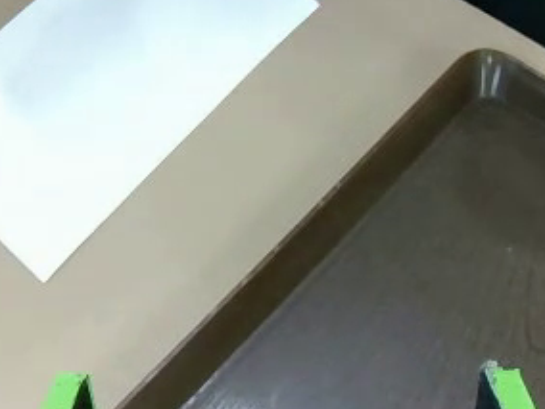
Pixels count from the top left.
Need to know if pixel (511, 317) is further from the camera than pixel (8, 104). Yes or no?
No.
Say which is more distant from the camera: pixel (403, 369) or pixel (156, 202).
pixel (156, 202)
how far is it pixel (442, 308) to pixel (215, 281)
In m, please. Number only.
0.140
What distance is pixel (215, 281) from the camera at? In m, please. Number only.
0.432
